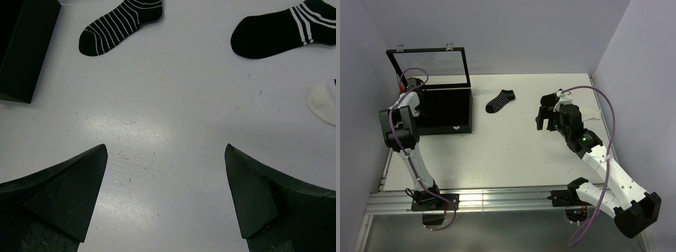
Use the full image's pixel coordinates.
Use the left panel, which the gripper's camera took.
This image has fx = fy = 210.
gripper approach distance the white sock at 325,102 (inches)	6.3
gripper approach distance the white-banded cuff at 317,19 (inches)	11.5
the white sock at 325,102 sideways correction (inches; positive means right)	9.9
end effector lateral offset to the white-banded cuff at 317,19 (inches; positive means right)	10.1
